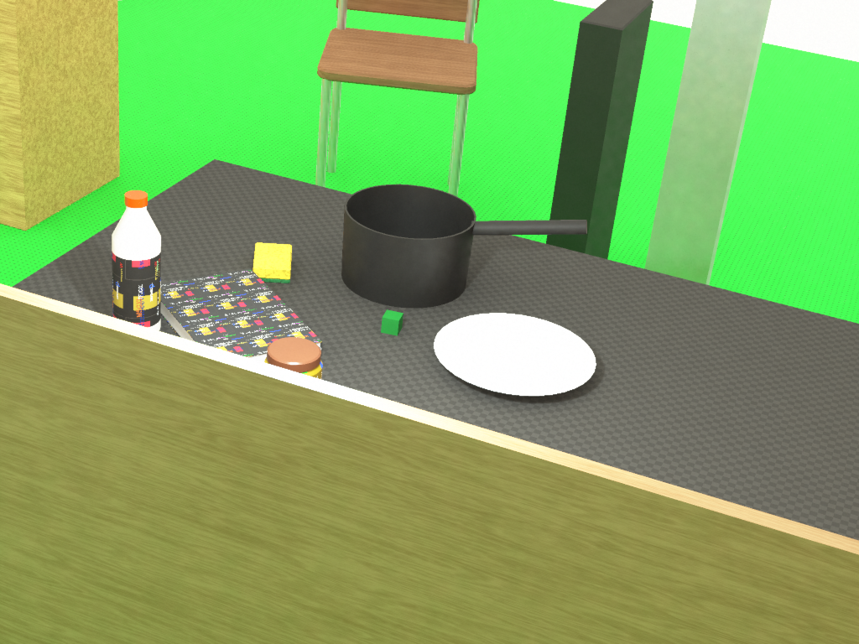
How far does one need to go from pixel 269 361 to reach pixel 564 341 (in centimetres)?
47.7

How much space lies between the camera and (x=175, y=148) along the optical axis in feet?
14.296

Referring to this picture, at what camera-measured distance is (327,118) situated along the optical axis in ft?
12.537

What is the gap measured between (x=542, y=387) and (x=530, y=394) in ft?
0.134

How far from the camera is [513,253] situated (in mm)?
2250

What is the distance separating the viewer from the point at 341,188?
4207mm

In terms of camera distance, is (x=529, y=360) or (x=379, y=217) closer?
(x=529, y=360)

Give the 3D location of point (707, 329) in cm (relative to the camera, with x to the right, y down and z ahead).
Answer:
(42.1, 1.1, 208.4)

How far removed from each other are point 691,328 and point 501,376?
358mm

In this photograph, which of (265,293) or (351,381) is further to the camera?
(265,293)

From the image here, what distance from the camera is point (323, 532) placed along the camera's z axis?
1336 mm

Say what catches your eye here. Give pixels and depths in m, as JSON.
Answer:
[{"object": "plate", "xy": [514, 354], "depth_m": 1.950}, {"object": "pot", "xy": [416, 260], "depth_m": 2.009}]

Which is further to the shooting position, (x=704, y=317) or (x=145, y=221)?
(x=704, y=317)

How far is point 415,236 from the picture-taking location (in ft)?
7.222

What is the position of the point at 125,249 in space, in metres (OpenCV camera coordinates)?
(-0.404, -0.097, 1.829)

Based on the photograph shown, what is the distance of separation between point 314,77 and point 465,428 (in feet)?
13.108

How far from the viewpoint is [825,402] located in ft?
6.319

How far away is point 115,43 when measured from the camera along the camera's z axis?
3.906m
